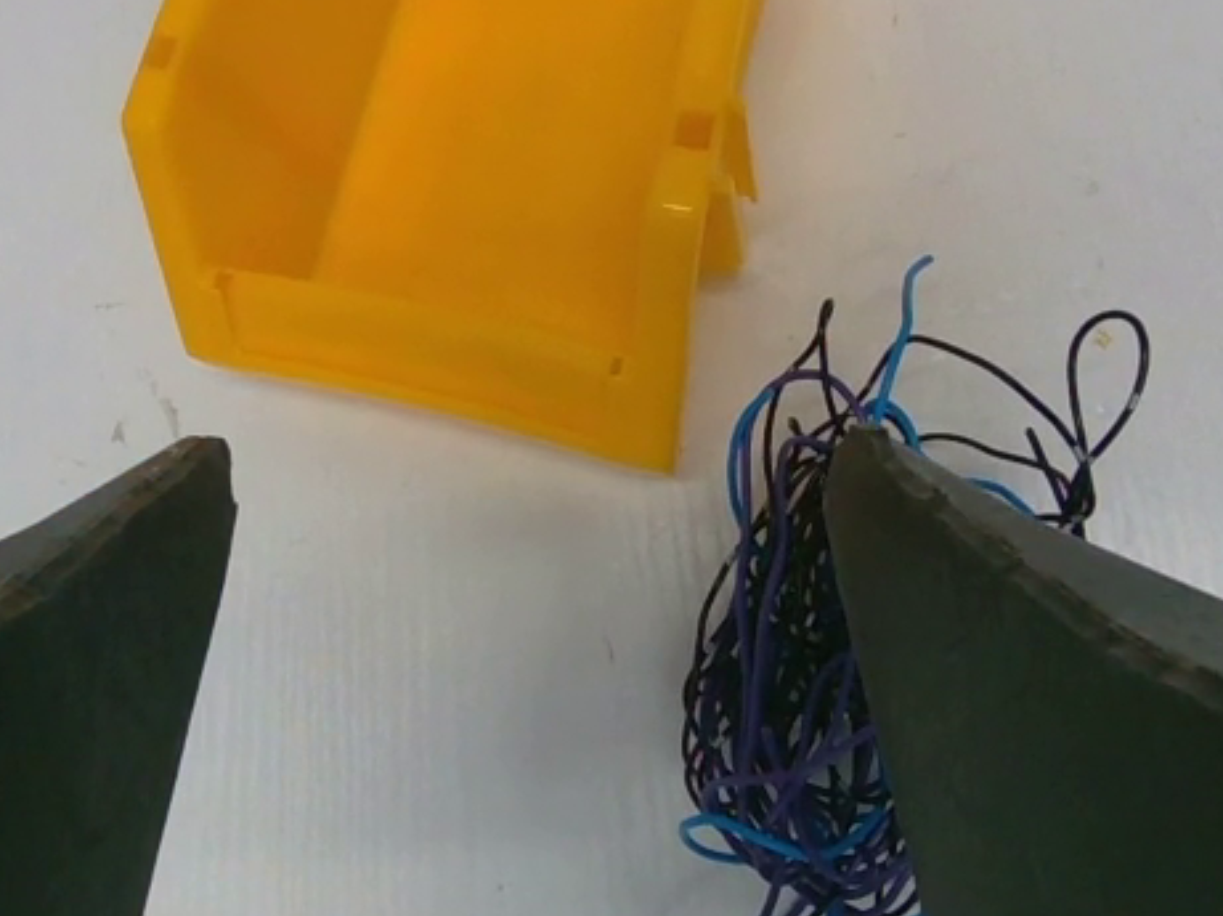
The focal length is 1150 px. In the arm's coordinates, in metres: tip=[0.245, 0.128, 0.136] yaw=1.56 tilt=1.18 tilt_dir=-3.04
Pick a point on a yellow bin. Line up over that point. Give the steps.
Yellow bin: at (439, 115)
Where the gripper would land: (670, 541)
Gap right in the image ≈ -0.058 m
Gap up in the image ≈ 0.113 m
Image right, in the arm's axes = (cos(yaw), sin(yaw)) = (cos(1.56), sin(1.56)) = (0.011, 1.000)
Image up, in the arm's axes = (-sin(yaw), cos(yaw)) = (-1.000, 0.011)
Move = gap right × image right + gap up × image up = -0.058 × (0.011, 1.000) + 0.113 × (-1.000, 0.011) = (-0.114, -0.057) m
Target = tip + move = (0.245, 0.128) + (-0.114, -0.057) = (0.131, 0.071) m
Length of the move = √((-0.114)² + (-0.057)²) = 0.127 m
Lined up before the move (within 0.02 m)? 0.127 ≥ 0.02, so no
